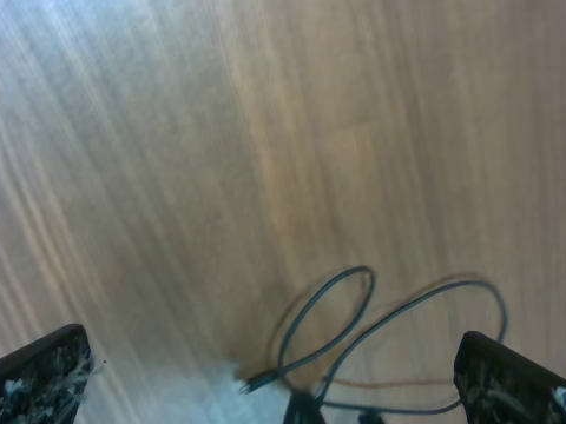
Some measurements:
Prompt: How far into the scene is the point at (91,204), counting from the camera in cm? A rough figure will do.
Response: Approximately 23 cm

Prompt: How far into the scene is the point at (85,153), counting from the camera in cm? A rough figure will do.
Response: Approximately 22 cm

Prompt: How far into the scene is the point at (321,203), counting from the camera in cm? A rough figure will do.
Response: Approximately 29 cm

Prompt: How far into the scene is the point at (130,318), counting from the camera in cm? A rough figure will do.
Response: Approximately 25 cm

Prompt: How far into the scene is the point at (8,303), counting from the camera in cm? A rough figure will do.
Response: Approximately 22 cm

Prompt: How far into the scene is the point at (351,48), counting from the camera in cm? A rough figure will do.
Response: Approximately 27 cm

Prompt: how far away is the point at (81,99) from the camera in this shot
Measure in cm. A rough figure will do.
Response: Approximately 22 cm

